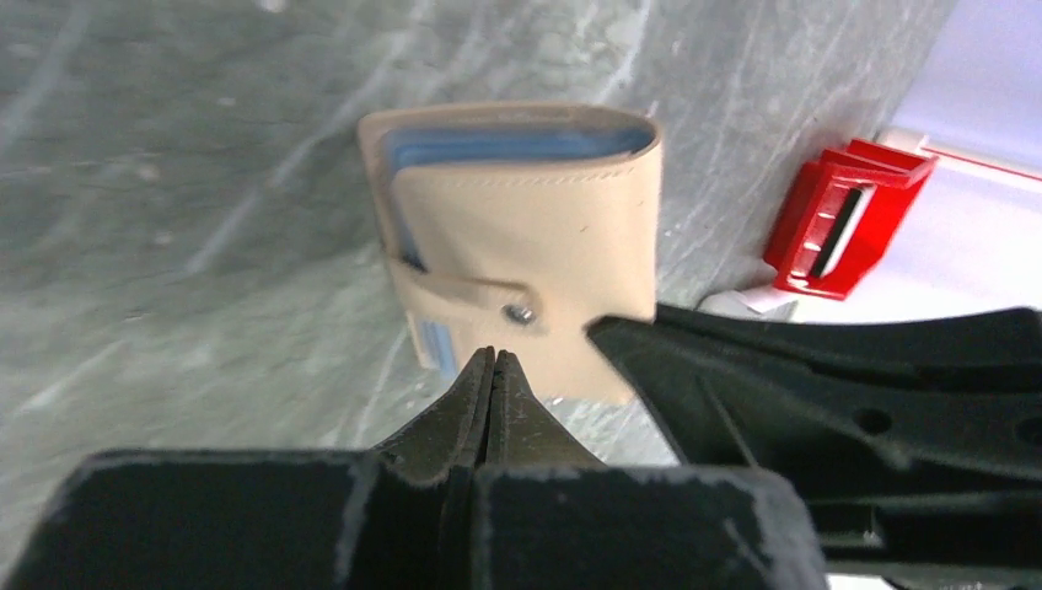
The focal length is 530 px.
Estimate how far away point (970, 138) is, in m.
0.665
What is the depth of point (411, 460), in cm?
7.4
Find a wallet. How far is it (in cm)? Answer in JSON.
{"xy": [515, 184], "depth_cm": 13.1}
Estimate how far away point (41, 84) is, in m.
0.095
